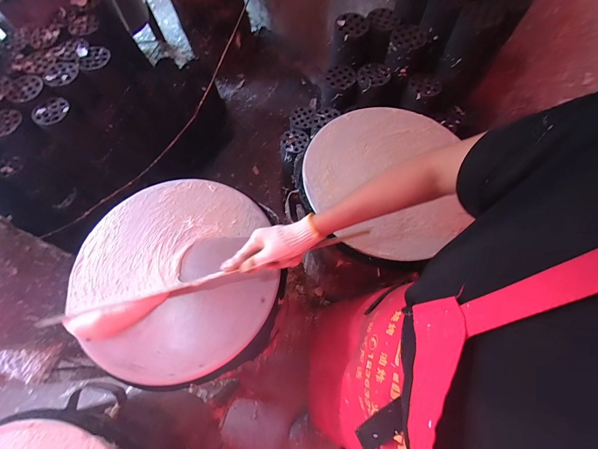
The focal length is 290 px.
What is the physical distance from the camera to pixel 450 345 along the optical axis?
239 millimetres

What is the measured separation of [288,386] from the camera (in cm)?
121.1

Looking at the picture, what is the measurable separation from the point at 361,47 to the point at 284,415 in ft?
4.383

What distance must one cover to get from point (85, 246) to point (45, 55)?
2.527 feet

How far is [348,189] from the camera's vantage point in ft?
1.936

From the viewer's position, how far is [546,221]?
0.224 metres

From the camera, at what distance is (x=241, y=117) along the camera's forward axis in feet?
5.513

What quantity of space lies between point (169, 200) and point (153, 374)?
31.6 cm

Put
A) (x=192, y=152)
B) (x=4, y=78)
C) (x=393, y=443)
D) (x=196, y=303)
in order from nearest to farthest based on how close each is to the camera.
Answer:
(x=393, y=443), (x=196, y=303), (x=4, y=78), (x=192, y=152)

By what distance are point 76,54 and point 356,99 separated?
2.852ft

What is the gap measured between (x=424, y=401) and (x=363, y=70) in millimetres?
919

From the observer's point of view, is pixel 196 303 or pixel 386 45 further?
pixel 386 45

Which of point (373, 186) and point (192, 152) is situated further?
point (192, 152)

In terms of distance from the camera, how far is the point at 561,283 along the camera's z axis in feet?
0.619

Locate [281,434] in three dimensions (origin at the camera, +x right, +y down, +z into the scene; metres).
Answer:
(-0.068, 0.805, 1.129)

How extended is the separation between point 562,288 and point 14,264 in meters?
0.882

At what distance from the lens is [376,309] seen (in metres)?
0.484

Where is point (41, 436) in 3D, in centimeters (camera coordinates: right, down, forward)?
(-38.7, 31.7, 44.2)

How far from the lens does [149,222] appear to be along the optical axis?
578 mm

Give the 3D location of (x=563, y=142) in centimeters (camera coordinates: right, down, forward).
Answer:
(20.1, -6.3, 22.4)

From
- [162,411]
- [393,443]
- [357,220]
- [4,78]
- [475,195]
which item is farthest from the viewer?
[4,78]

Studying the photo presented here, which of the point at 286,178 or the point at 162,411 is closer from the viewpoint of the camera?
the point at 162,411

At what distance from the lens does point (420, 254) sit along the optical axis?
54.4 cm
